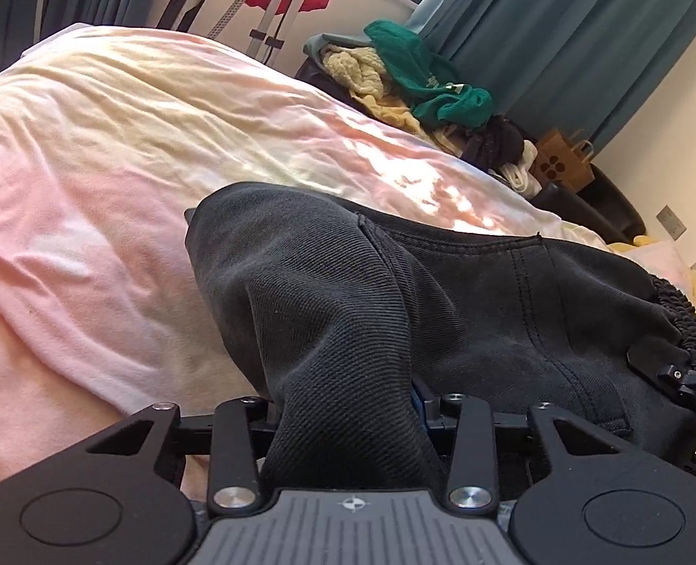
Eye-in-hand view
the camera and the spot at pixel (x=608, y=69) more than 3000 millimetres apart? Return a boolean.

false

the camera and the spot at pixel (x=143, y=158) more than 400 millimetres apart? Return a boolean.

false

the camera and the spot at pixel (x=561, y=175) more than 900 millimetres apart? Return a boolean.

true

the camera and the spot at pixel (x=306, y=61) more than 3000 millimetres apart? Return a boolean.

false

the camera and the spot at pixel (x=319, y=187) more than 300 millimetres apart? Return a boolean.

true

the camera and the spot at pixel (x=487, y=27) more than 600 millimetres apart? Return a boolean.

true

